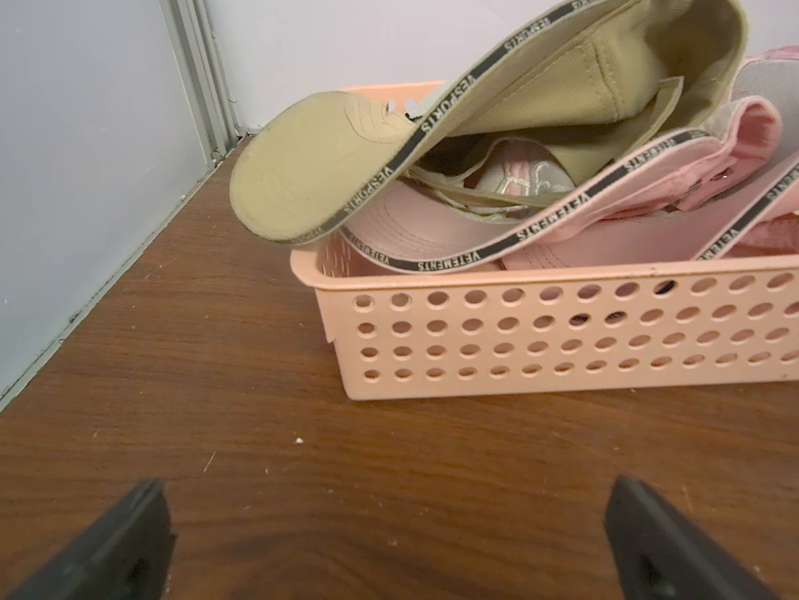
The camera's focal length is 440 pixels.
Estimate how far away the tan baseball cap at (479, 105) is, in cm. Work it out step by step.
True size ≈ 22.6 cm
Edges: (230, 185), (744, 22)
Size in the image = √((744 − 230)² + (185 − 22)²) = 539 px
Depth = focal length × true size / size in the image = 440 × 22.6 / 539 = 18.4 cm
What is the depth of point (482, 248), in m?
0.17
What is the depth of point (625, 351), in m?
0.20
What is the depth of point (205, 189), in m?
0.40
